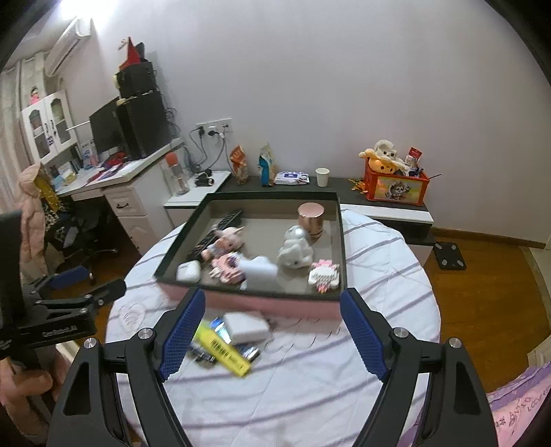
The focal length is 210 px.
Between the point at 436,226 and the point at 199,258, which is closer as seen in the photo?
the point at 199,258

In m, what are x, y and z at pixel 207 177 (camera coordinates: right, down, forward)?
(-0.393, -0.358, 1.228)

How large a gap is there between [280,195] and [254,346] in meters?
0.286

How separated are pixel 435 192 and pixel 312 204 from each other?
1.225 meters

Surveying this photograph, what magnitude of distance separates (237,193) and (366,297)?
317mm

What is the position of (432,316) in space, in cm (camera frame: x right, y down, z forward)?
(24.0, 12.0, 23.2)

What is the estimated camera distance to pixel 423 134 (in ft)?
2.833

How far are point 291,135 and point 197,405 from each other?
121.3 cm

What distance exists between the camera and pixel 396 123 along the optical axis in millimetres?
887

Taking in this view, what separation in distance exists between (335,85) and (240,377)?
1189 mm

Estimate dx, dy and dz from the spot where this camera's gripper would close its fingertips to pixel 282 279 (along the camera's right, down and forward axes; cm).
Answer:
(1.7, 3.1, 19.6)

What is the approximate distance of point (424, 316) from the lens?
235mm

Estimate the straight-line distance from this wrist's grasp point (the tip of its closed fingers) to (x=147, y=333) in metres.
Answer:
0.079

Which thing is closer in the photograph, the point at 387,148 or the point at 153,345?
the point at 153,345

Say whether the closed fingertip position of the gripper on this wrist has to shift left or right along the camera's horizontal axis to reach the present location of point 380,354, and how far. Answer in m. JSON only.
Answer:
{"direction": "right", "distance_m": 0.040}

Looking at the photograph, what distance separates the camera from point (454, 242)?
1160 mm

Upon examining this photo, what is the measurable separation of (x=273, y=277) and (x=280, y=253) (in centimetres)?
4.9

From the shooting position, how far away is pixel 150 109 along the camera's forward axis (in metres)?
0.927

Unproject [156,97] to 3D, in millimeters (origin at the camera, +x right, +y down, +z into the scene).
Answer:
(-690, -832, 939)

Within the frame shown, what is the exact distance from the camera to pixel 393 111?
84.6cm

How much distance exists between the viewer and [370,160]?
893 millimetres

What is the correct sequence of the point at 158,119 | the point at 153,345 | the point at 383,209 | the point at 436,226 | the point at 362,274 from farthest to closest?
the point at 436,226
the point at 158,119
the point at 383,209
the point at 362,274
the point at 153,345

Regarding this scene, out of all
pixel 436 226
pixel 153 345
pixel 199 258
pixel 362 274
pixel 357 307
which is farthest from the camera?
pixel 436 226

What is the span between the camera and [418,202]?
90.7 centimetres

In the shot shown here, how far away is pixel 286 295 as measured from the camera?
245 mm

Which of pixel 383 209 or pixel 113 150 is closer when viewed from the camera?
pixel 383 209

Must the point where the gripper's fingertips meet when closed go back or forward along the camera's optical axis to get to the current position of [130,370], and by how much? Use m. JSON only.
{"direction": "back", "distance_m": 0.079}
